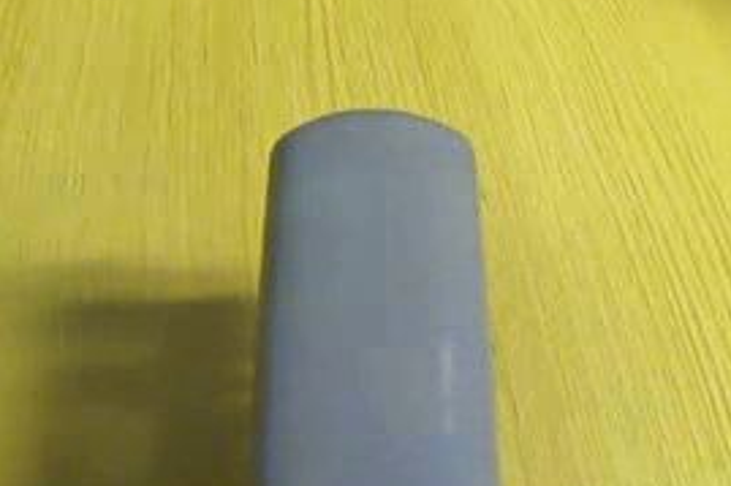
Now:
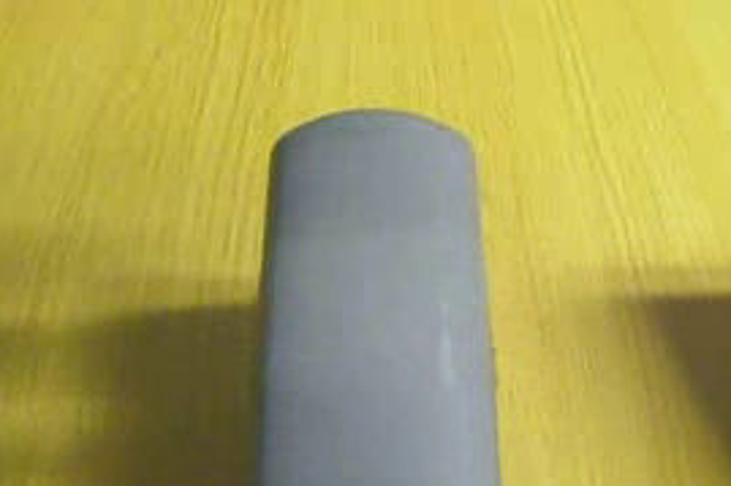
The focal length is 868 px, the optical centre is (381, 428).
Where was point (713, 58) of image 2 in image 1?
[518, 21]
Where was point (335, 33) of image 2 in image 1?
[108, 26]
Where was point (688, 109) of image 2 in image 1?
[488, 81]
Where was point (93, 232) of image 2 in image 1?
out of view
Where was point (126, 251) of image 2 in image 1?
out of view
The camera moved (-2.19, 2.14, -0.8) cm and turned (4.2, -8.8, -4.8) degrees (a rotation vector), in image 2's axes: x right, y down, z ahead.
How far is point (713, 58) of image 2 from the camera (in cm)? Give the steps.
In image 1: (518, 21)
Lens distortion: too large to triangulate
Depth by eye ≈ 30.0 cm
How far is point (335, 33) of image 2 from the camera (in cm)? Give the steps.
In image 1: (108, 26)
Lens distortion: too large to triangulate
Depth by eye ≈ 27.9 cm
